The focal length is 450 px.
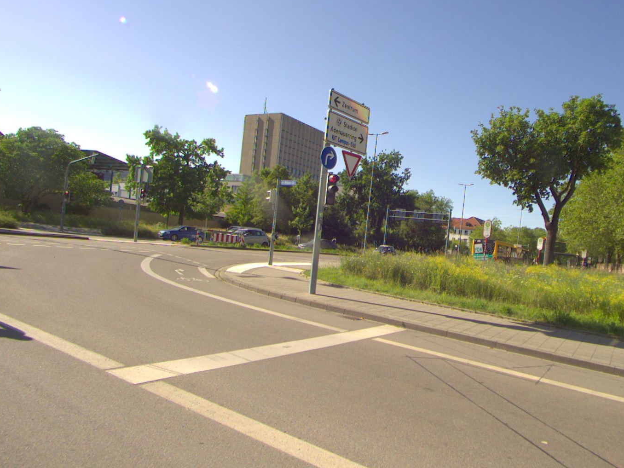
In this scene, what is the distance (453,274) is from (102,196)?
136ft

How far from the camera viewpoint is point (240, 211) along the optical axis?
64.0 m

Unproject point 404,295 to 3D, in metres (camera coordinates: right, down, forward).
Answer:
(2.72, 1.72, 13.04)

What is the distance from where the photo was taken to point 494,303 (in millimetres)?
12423

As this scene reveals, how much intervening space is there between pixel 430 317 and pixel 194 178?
45.6 m

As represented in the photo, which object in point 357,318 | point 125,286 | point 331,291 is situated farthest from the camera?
point 331,291

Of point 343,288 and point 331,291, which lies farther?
point 343,288

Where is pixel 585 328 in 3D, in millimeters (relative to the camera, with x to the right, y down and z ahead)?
(6465, 2146, 10016)

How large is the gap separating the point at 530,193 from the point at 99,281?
2185 cm

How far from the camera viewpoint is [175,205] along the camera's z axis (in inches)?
2058

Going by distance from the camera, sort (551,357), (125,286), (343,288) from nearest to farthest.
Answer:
1. (551,357)
2. (125,286)
3. (343,288)

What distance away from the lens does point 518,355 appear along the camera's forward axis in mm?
7826

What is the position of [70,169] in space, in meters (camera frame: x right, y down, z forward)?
(-20.31, -5.23, 41.43)

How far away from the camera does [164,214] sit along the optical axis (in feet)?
193

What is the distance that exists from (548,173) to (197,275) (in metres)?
18.9

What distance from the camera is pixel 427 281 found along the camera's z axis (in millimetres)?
14214

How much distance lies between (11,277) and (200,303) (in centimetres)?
397

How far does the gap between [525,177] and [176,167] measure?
39.7 metres

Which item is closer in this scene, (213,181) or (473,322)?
(473,322)

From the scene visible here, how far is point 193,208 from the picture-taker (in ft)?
155

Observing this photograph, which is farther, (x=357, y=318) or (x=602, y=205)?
(x=602, y=205)

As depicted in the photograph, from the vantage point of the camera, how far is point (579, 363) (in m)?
7.34

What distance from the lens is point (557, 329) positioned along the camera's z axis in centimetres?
1006
